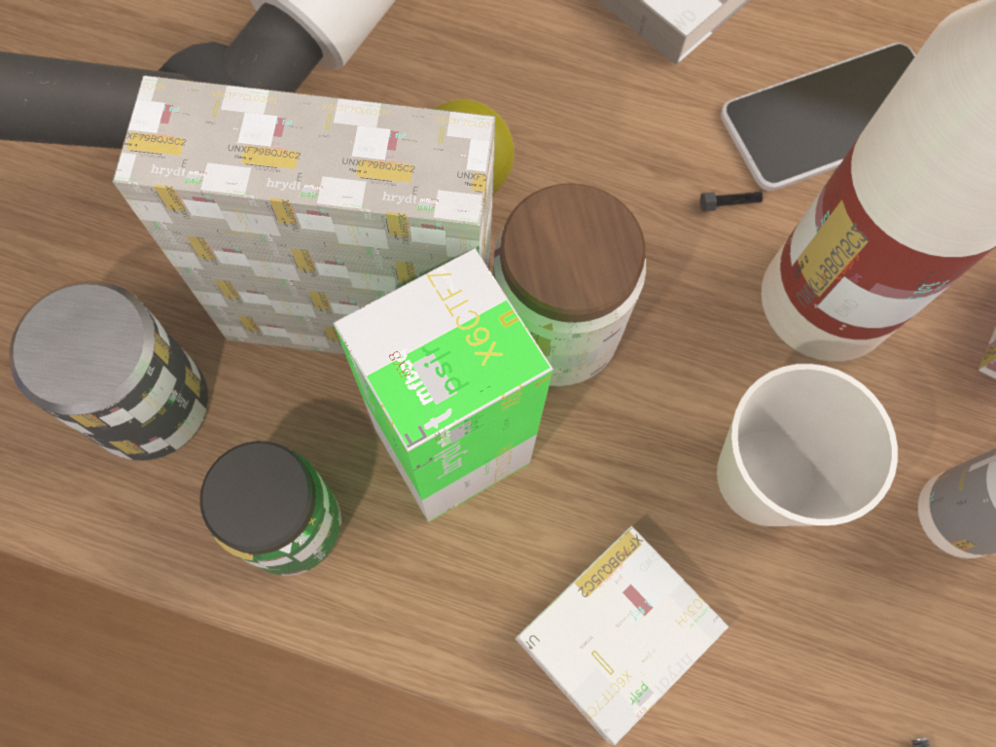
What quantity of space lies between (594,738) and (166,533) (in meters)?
0.278

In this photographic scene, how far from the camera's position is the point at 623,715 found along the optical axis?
500 mm

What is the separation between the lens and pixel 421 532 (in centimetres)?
55.8

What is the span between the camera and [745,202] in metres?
0.627

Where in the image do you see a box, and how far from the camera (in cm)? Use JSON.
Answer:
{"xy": [302, 200], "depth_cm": 40.4}

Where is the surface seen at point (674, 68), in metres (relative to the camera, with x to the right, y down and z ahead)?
(0.128, -0.220, 0.668)

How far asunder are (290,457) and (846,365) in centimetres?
35.8

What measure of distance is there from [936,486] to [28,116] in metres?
0.550

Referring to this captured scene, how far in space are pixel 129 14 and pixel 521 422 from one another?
45.3 cm

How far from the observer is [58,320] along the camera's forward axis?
1.570 feet

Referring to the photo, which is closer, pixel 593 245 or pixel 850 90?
pixel 593 245

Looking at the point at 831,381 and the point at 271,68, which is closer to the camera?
the point at 831,381

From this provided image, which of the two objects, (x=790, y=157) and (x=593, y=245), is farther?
(x=790, y=157)

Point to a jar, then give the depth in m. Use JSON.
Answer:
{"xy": [572, 274], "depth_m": 0.484}

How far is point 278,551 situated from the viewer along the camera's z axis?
47.6 cm

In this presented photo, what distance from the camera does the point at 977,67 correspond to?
1.215ft

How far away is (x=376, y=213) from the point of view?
1.326ft

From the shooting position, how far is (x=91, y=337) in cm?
47.6

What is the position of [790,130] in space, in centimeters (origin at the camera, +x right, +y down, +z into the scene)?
(20.4, -16.9, 64.4)
